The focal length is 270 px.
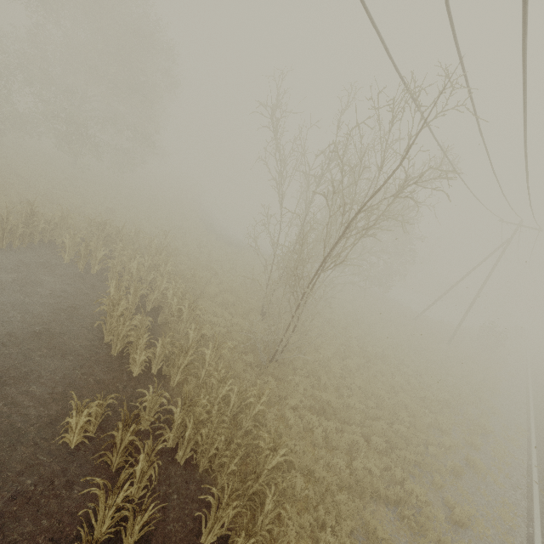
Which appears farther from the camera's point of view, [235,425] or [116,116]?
[116,116]

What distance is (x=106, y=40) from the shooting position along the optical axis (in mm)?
21953

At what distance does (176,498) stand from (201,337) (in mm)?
5082

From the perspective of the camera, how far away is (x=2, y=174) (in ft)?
60.1

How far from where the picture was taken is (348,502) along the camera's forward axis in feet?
24.7

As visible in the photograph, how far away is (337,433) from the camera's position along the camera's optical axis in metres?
9.66

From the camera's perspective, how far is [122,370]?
8734mm

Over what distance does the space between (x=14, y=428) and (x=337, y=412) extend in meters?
9.66

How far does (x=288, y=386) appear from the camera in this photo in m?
10.5

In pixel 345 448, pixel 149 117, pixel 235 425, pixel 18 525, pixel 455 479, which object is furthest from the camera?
pixel 149 117

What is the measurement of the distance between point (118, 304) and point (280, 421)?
6792 mm

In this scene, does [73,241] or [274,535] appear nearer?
[274,535]

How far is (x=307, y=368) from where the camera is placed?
1247 cm

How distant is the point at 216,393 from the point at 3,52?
3138 cm

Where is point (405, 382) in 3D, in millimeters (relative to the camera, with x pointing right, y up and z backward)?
(7428, -6146, -15188)

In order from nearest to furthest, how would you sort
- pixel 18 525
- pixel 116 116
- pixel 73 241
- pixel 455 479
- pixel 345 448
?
pixel 18 525 → pixel 345 448 → pixel 455 479 → pixel 73 241 → pixel 116 116

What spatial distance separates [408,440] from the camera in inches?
426

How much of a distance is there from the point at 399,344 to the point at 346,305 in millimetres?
5010

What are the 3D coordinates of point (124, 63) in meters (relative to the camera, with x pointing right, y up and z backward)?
(-12.05, 17.05, -22.22)

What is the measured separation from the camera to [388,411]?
38.4 feet

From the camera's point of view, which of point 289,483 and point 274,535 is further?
point 289,483

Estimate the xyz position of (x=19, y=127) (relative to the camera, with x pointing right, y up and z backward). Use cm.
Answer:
(-2217, 1267, -2392)

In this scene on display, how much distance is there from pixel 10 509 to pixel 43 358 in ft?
13.2
